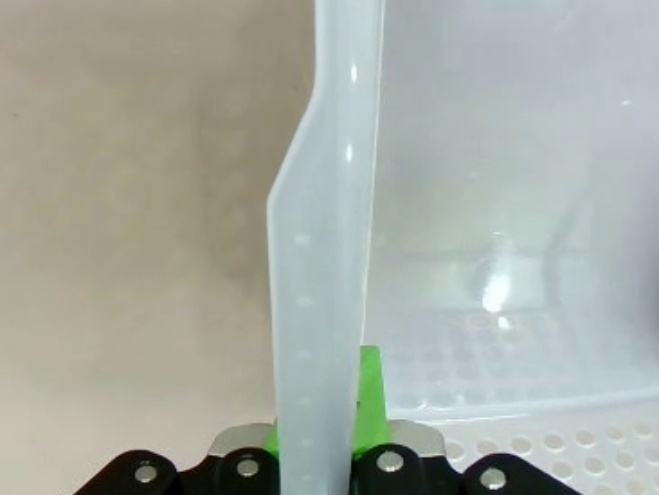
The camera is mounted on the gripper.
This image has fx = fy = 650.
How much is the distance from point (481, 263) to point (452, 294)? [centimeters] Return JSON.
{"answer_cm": 1.3}
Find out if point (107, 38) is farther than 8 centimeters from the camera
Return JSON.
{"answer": true}
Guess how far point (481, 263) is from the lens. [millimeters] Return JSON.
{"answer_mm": 181}
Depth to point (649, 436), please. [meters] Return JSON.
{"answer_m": 0.211}
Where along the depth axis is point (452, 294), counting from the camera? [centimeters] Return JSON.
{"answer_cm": 18.8}
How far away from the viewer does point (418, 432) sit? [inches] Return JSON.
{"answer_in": 4.5}
